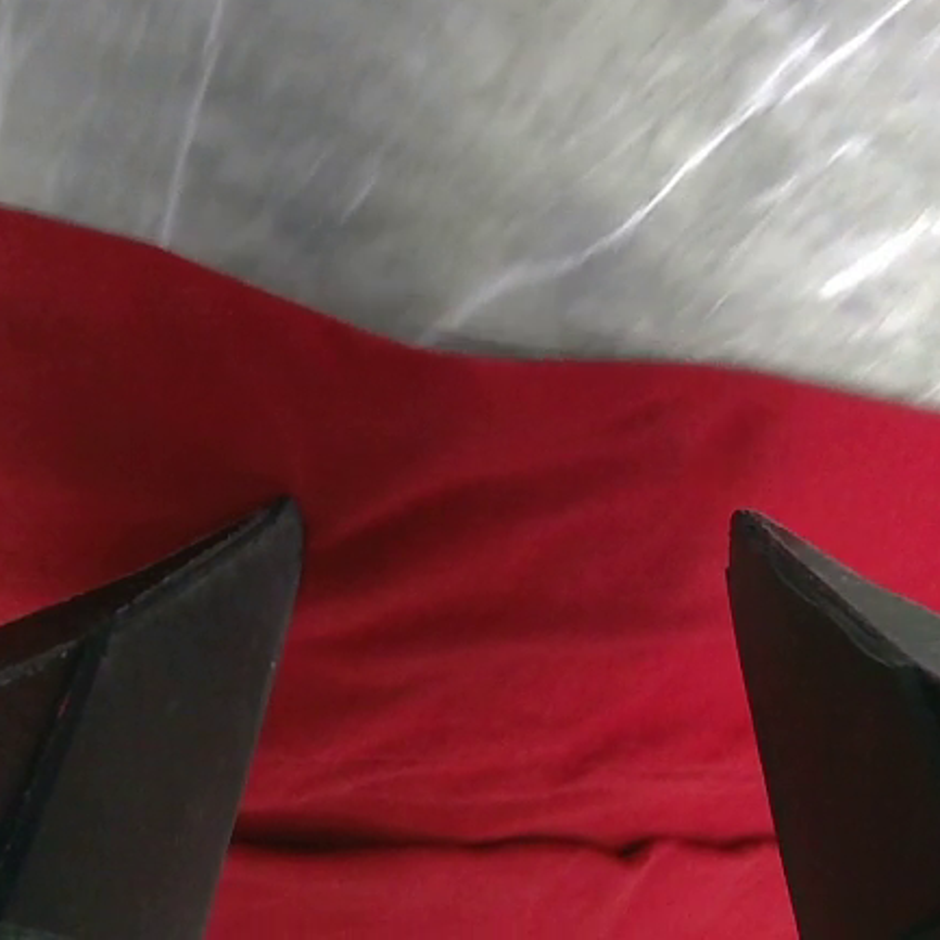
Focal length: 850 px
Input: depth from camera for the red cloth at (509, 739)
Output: About 19.3 centimetres.
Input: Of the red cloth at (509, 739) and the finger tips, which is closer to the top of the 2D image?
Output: The finger tips.
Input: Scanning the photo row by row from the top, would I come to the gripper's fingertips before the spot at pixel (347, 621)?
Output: Yes.
